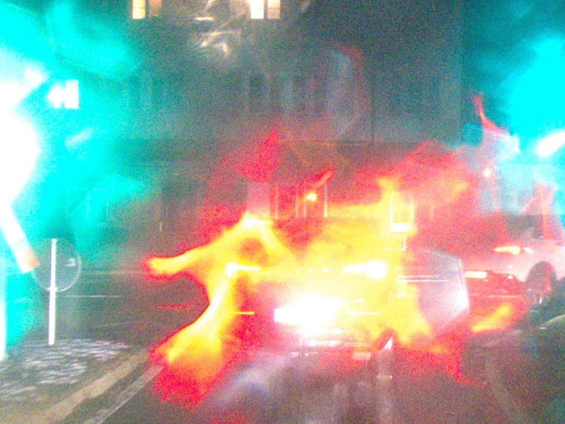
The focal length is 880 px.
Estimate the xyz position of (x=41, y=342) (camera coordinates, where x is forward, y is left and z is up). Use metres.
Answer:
(10.66, 2.93, -1.51)

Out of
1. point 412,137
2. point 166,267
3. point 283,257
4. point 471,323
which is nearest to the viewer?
point 283,257

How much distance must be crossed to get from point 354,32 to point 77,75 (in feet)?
32.2

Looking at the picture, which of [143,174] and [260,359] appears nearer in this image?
[260,359]

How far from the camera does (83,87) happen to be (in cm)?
3098

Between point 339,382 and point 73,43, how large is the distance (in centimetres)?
2495

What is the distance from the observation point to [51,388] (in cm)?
756

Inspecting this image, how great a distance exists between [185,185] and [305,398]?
23.3m

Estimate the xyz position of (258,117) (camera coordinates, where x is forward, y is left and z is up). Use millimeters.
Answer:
(30577, 833, 3137)

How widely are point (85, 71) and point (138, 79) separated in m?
1.83

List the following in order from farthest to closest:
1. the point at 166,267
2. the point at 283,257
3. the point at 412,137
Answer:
the point at 412,137
the point at 166,267
the point at 283,257

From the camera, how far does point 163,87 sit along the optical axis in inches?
1214

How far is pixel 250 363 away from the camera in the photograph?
851 centimetres

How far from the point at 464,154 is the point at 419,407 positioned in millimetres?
30577

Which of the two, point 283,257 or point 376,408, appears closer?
point 376,408

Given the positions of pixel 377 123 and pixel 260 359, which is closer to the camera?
pixel 260 359

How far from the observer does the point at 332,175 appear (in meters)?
30.5

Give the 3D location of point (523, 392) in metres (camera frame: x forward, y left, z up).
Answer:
(8.30, -2.27, -1.62)

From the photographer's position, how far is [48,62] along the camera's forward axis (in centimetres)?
3107

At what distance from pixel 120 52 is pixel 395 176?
34.3 ft

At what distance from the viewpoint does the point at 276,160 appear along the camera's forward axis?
3058 cm

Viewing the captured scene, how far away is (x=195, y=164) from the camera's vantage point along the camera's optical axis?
1152 inches

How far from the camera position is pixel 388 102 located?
3054 centimetres
